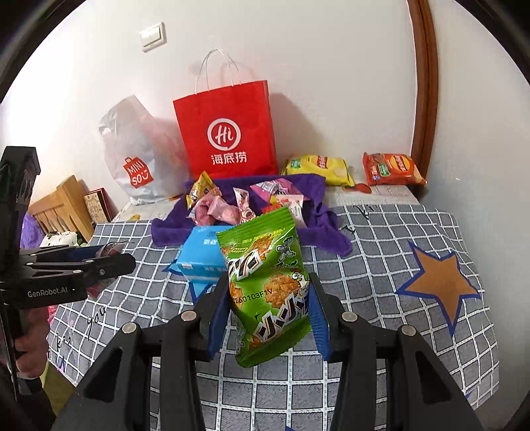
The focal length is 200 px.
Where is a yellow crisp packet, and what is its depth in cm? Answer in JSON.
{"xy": [334, 169], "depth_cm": 51.1}
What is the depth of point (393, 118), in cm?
47.8
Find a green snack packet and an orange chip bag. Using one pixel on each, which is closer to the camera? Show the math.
Green snack packet: pixel (267, 274), depth ≈ 10.2 cm
Orange chip bag: pixel (398, 169), depth ≈ 49.2 cm
Comparison: 10.2 < 49.2
Closer to the camera: green snack packet
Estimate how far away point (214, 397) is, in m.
0.180
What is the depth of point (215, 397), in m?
0.179
